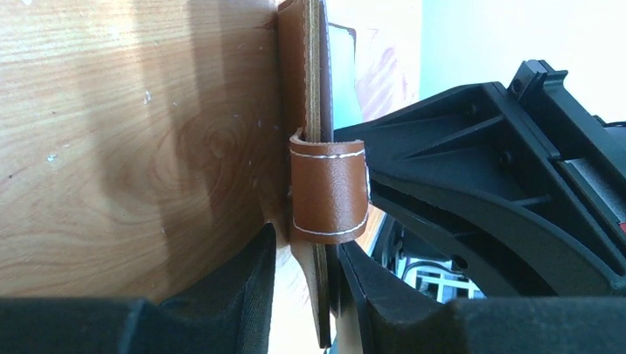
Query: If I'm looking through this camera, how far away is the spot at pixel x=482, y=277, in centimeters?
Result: Approximately 16.0 cm
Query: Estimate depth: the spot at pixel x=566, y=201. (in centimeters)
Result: Approximately 13.2 cm
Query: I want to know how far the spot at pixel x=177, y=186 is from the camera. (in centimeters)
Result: Approximately 10.5 cm
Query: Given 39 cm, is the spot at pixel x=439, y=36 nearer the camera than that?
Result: No
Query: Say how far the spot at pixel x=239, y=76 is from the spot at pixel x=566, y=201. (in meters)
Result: Approximately 0.122 m
